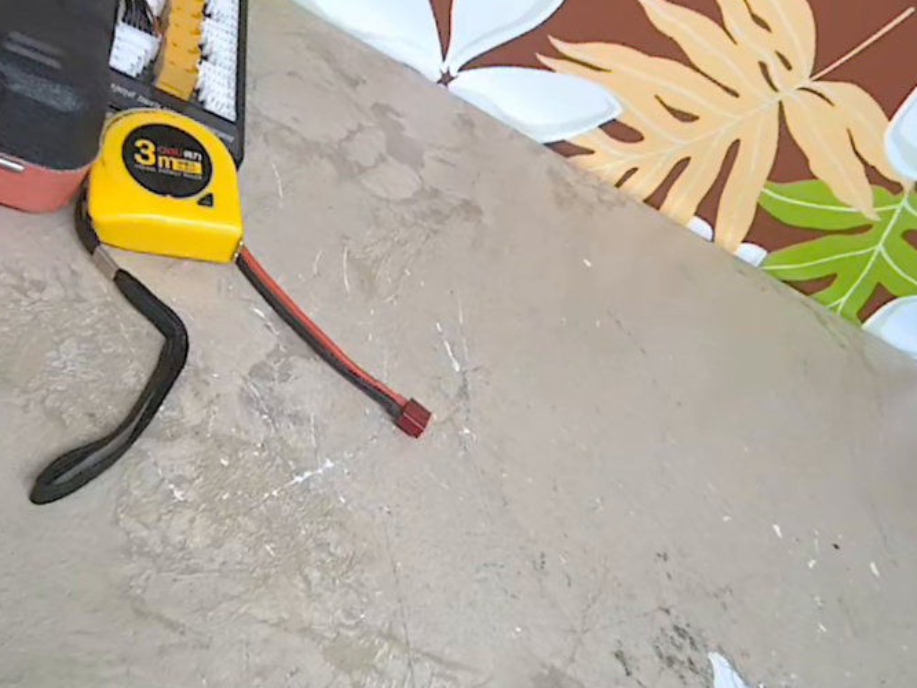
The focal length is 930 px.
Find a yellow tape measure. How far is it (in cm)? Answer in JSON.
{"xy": [167, 174], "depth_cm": 35.1}
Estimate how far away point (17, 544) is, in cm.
26.5
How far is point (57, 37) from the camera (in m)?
0.311
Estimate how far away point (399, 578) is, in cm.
32.8
